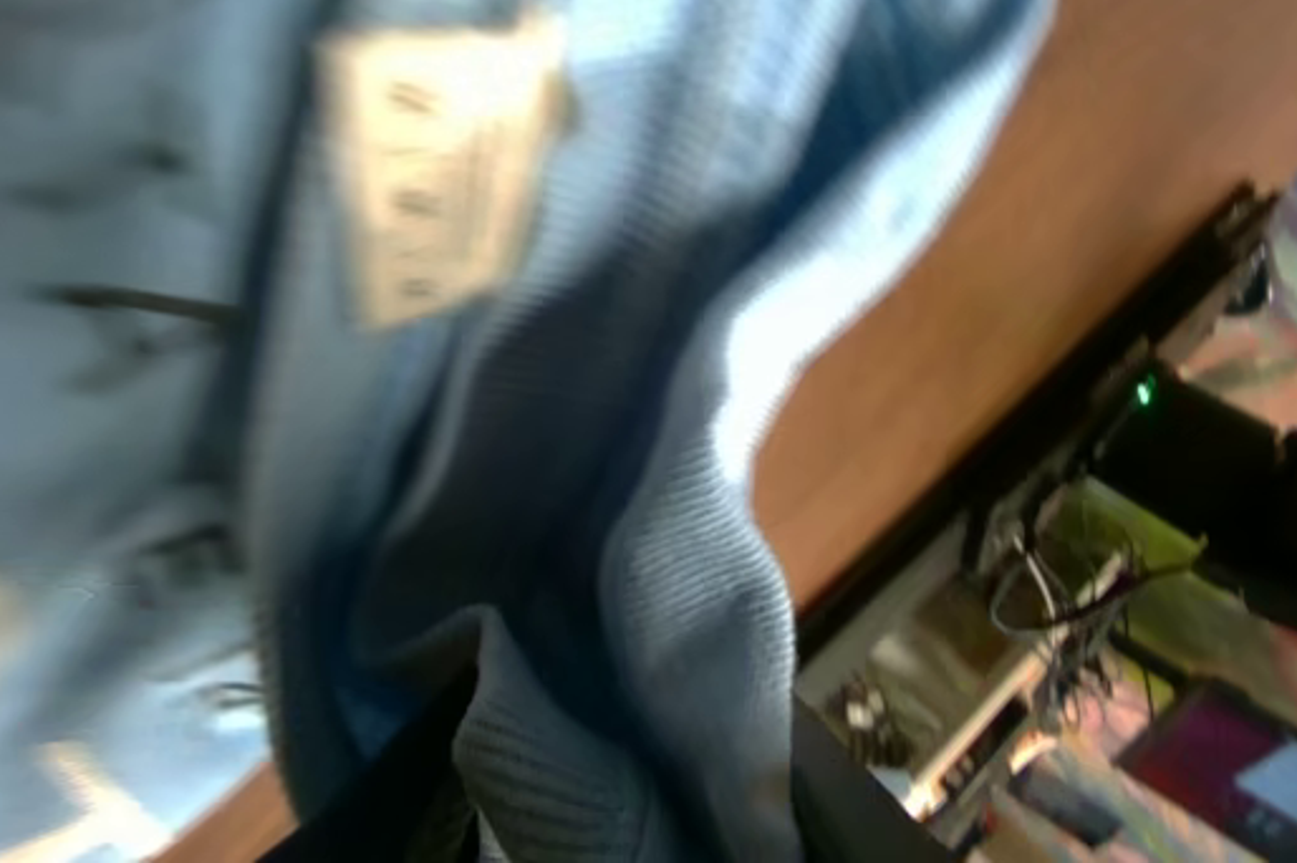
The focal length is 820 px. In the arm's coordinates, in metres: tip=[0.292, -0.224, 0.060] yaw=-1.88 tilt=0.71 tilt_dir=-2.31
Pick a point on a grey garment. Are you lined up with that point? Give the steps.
Grey garment: pixel (503, 447)
Going straight down, the gripper lands at: (437, 478)
Gap right in the image ≈ 0.011 m
Gap up in the image ≈ 0.000 m
Image right, in the arm's axes = (cos(yaw), sin(yaw)) = (cos(-1.88), sin(-1.88)) = (-0.304, -0.953)
Image up, in the arm's axes = (-sin(yaw), cos(yaw)) = (0.953, -0.304)
Move = gap right · image right + gap up · image up = 0.011 · (-0.304, -0.953) + 0.000 · (0.953, -0.304) = (-0.003, -0.010) m
Target = tip + move = (0.292, -0.224) + (-0.003, -0.010) = (0.289, -0.234) m
Length of the move = √((-0.003)² + (-0.010)²) = 0.010 m
Lined up (within 0.02 m)? 0.010 < 0.02, so yes
